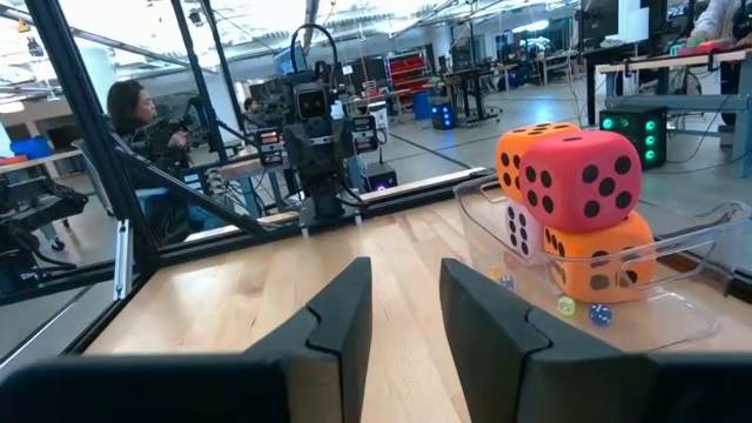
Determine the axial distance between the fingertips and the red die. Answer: 23.4 cm
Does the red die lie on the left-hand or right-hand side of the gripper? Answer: right
